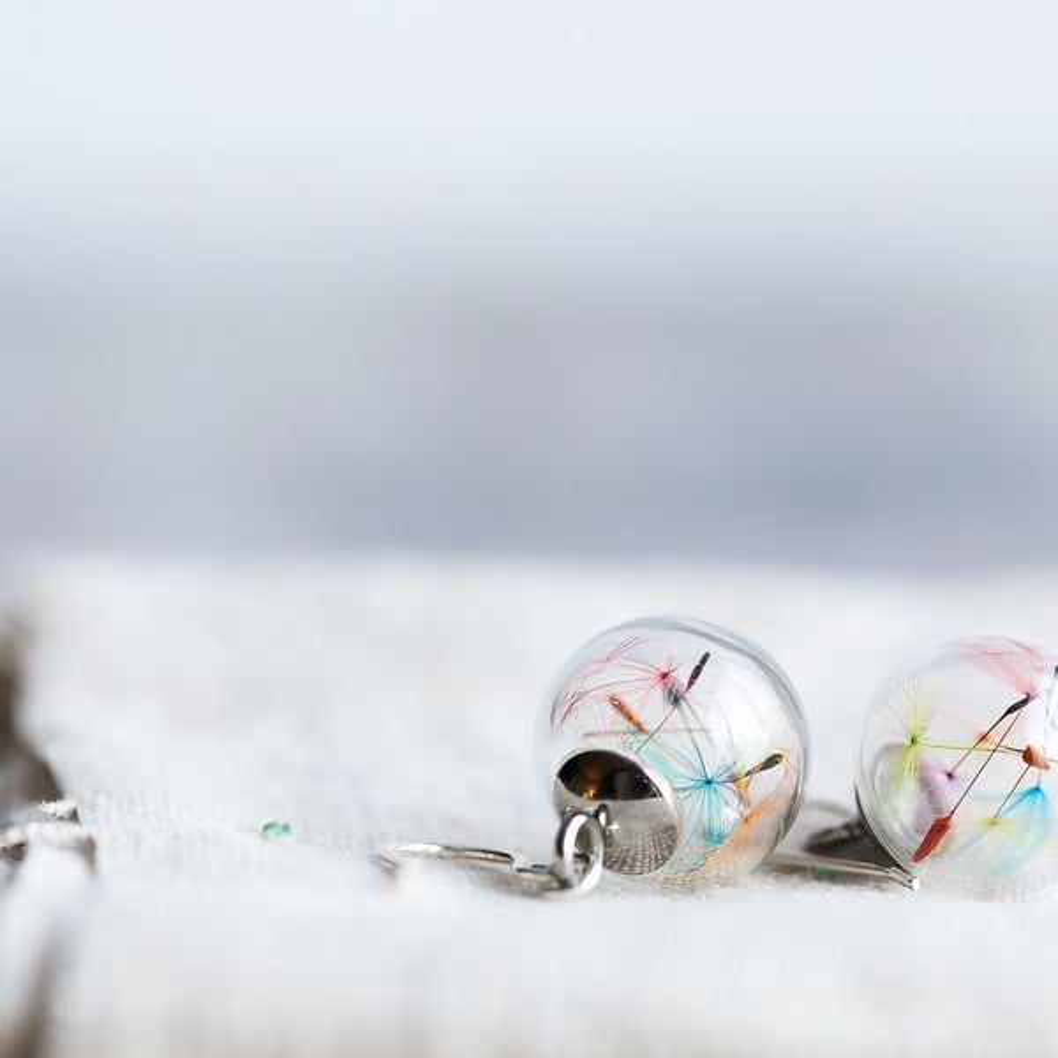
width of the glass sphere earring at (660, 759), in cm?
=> 1.7 cm
